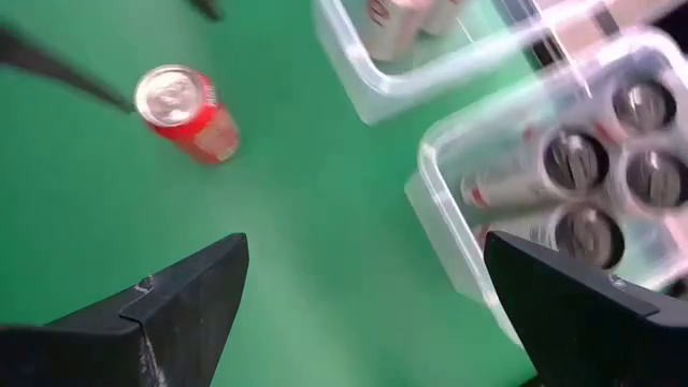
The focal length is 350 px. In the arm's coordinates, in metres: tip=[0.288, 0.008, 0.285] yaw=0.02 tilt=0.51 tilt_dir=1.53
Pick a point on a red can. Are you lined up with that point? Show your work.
Red can: at (185, 109)
Going straight down, the gripper lands at: (343, 247)
Error right in the image ≈ -0.134 m
Error up in the image ≈ 0.112 m
Image right, in the arm's axes = (cos(yaw), sin(yaw)) = (cos(0.02), sin(0.02)) = (1.000, 0.020)
Image up, in the arm's axes = (-sin(yaw), cos(yaw)) = (-0.020, 1.000)
Move = error right × image right + error up × image up = -0.134 × (1.000, 0.020) + 0.112 × (-0.020, 1.000) = (-0.136, 0.109) m
New position = tip + move = (0.288, 0.008) + (-0.136, 0.109) = (0.152, 0.117) m
Length of the move = √((-0.136)² + 0.109²) = 0.174 m
Lined up (within 0.02 m)? 0.174 ≥ 0.02, so no
